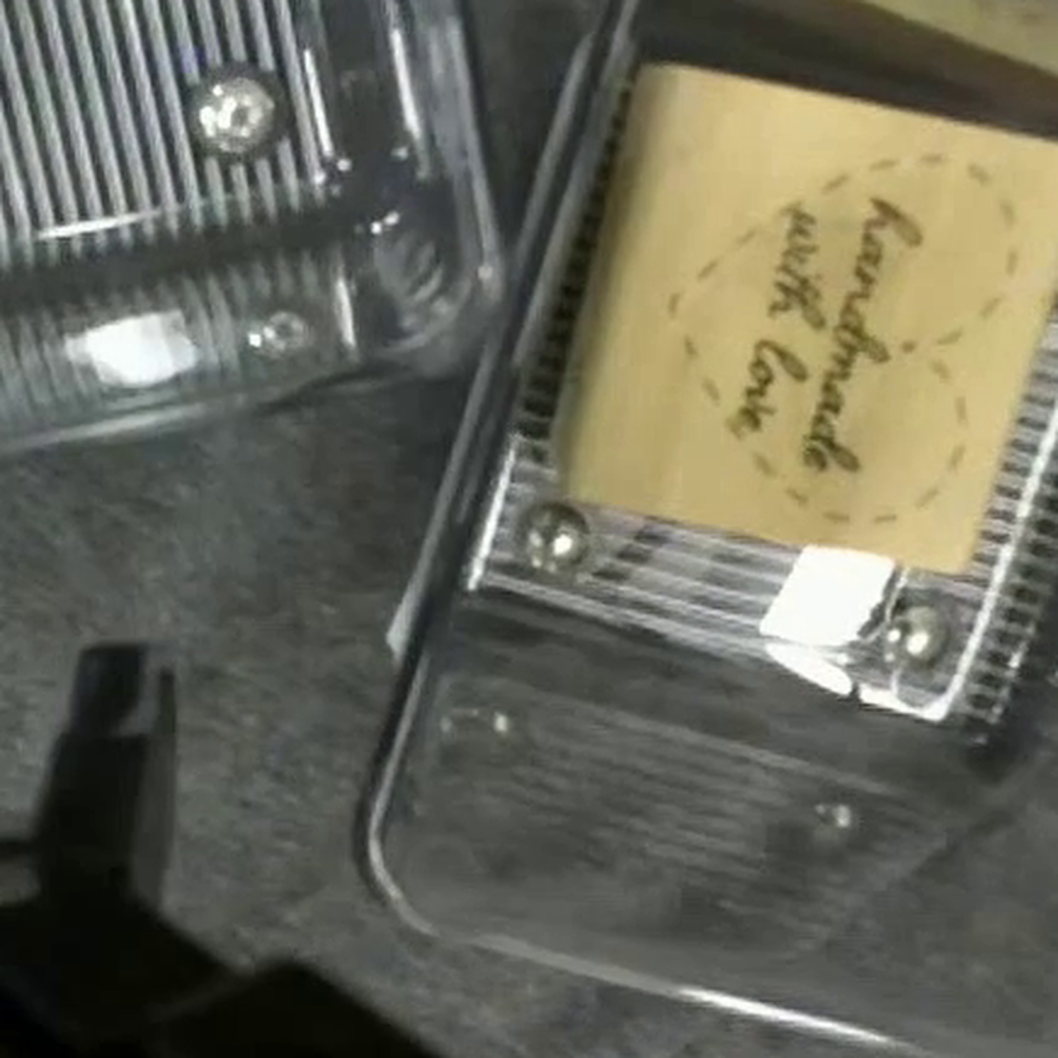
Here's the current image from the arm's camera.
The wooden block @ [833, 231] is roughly 2.1 inches across.
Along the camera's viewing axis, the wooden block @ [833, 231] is 8.3 inches out.
